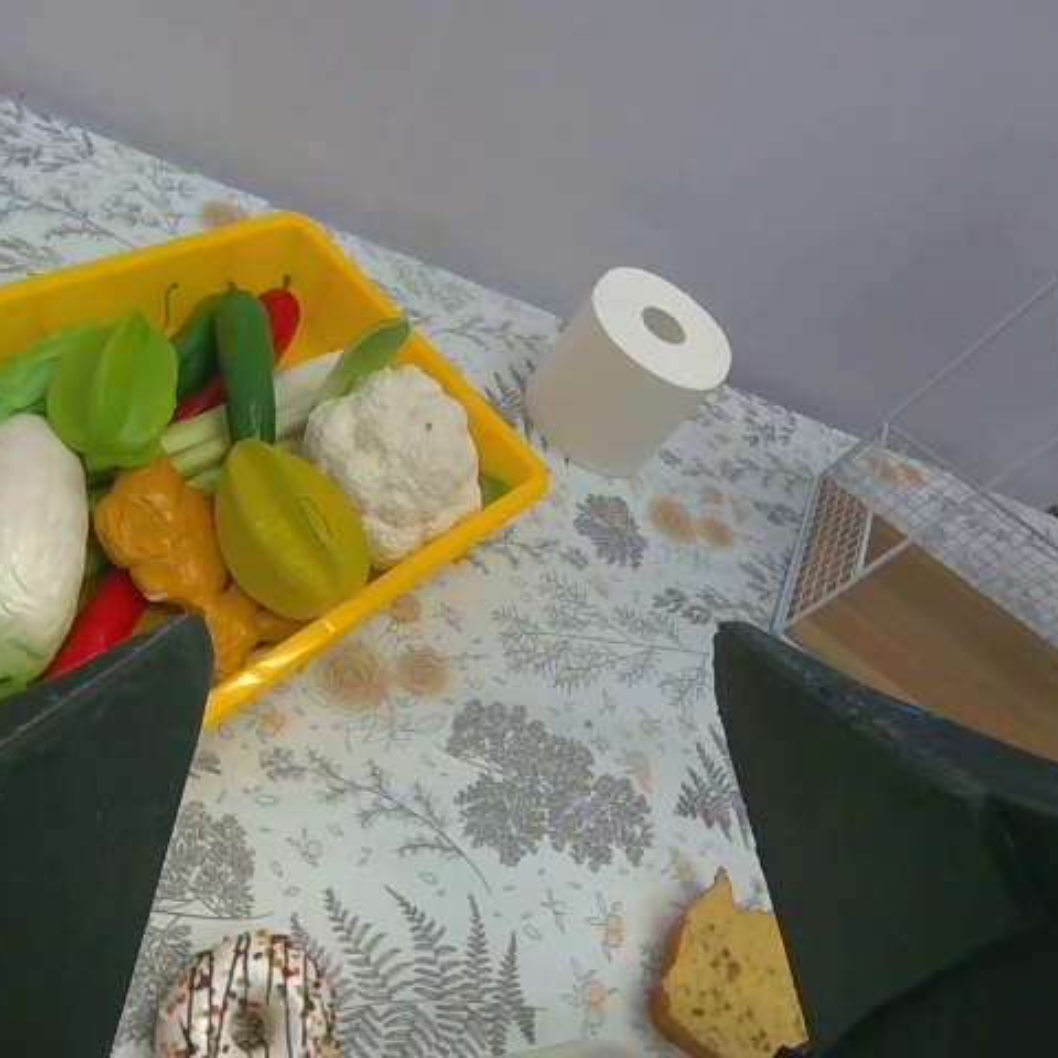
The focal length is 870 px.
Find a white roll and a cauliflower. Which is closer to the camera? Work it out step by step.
White roll: at (640, 358), depth ≈ 55.4 cm
Cauliflower: at (393, 446), depth ≈ 44.6 cm
Depths: 44.6 < 55.4
Closer: cauliflower
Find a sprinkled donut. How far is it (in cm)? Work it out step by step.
Position in the image: (252, 997)
Opposite edges: (168, 995), (331, 995)
Size in the image = 331 - 168 = 163 px
Real size ≈ 6.3 cm
Depth = focal length · real size / size in the image = 870 · 6.3 / 163 = 33.6 cm
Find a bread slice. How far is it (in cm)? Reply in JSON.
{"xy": [721, 997], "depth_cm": 42.2}
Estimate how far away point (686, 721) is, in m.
0.539
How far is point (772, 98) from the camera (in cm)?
59.7
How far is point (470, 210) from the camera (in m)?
0.668
